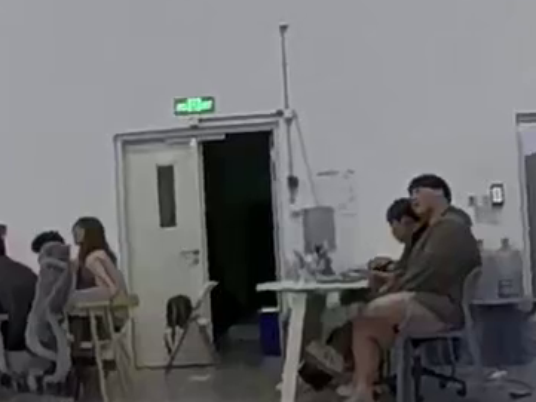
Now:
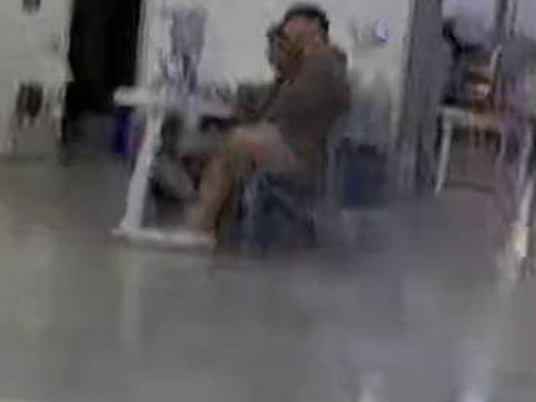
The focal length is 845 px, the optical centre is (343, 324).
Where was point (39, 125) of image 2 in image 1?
[191, 333]
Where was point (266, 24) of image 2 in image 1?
[389, 204]
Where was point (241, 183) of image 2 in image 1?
[387, 350]
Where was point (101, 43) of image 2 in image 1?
[240, 253]
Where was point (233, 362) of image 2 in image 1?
out of view
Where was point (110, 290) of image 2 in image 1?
out of view
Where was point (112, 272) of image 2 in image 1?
out of view
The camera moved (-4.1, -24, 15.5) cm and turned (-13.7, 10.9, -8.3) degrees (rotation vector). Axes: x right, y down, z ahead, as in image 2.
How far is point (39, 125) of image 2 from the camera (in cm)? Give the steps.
Match in image 1: (191, 333)
Lens distortion: too large to triangulate
Estimated depth ≈ 637.2 cm
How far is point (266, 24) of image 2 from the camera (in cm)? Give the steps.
Match in image 1: (389, 204)
Lens distortion: too large to triangulate
Estimated depth ≈ 646.3 cm
